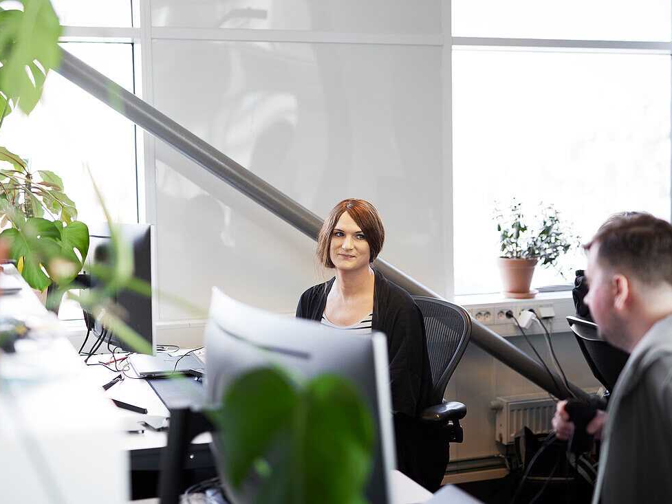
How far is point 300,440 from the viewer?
13.4 inches

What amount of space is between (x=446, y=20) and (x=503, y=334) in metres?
1.60

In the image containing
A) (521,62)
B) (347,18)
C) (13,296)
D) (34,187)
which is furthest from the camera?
(521,62)

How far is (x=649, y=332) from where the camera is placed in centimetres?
128

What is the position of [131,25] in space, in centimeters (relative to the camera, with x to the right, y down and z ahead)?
(-94, -103, 304)

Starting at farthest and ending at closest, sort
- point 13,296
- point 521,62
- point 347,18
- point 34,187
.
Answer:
point 521,62, point 347,18, point 34,187, point 13,296

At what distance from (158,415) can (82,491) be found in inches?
51.4

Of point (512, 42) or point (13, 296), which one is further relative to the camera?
point (512, 42)

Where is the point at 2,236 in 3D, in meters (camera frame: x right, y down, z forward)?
(-0.64, -0.03, 1.27)

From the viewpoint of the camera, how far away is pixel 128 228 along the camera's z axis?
81.5 inches

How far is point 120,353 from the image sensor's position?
8.81 feet

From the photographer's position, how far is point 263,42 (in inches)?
121

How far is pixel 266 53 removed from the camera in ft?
10.1

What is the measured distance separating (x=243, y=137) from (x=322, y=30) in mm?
642

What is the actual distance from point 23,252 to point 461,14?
2875 millimetres

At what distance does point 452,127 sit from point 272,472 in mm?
3354

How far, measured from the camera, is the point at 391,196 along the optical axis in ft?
10.8

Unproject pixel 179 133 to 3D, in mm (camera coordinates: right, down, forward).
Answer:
(-643, -487, 2724)

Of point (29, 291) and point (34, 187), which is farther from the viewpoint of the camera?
point (34, 187)

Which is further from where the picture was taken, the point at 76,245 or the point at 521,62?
the point at 521,62

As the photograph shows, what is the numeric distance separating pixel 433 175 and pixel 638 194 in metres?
1.44

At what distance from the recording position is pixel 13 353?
740 mm

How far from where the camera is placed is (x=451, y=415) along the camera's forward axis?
2234 millimetres
